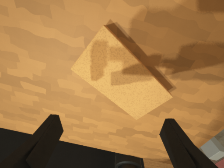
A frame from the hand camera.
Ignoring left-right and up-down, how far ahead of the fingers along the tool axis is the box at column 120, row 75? It's 8.0 cm.
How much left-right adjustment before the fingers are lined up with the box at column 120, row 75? Roughly 1.2 cm to the right for the box at column 120, row 75.
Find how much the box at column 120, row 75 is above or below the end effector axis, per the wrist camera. Move 2.0 cm up.
